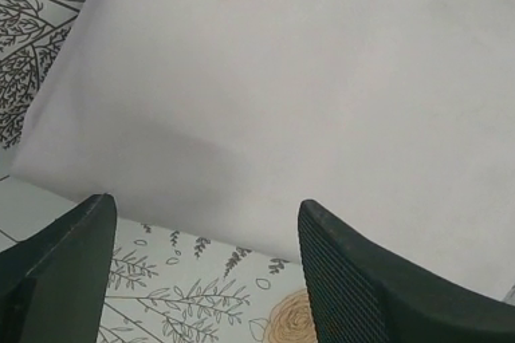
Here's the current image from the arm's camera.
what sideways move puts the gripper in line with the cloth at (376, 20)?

2.3 inches right

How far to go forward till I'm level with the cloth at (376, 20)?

2.6 inches

